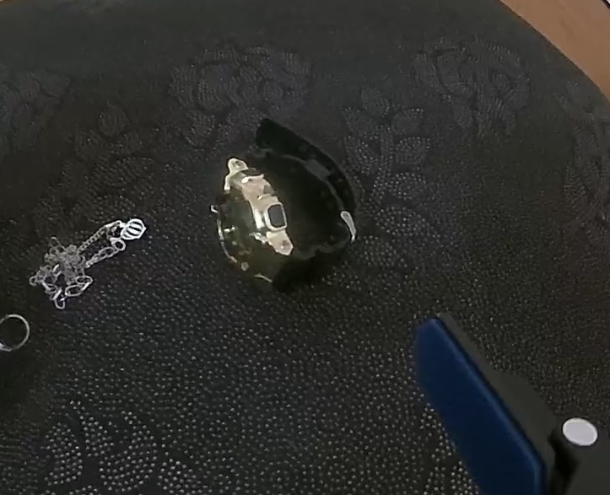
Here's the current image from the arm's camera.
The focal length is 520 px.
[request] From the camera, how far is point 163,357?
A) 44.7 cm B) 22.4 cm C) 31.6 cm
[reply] B
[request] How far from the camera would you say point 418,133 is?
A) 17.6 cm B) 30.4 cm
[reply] B
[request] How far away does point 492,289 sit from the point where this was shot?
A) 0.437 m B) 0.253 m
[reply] B
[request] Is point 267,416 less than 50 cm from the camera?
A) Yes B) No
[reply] A
